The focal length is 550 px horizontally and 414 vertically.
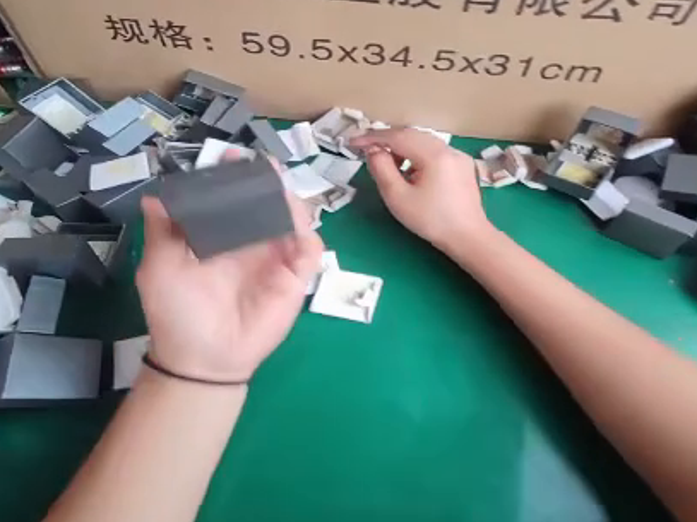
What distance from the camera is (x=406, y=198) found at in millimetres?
356

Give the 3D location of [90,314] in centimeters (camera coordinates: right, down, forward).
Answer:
(-15.4, 4.0, 35.0)

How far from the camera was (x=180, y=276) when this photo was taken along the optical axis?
277 mm

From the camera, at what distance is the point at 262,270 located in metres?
0.301

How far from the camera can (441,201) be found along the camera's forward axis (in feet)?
1.152

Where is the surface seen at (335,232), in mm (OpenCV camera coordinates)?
(-10, -31, 427)

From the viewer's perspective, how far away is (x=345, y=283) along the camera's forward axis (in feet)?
1.257

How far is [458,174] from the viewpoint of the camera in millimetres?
351

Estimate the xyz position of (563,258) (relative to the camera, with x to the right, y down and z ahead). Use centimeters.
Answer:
(17.8, -0.4, 44.8)

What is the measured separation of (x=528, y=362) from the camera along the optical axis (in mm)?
352

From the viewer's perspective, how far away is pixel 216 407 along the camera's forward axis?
28.7cm

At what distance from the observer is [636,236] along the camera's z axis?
1.357 ft
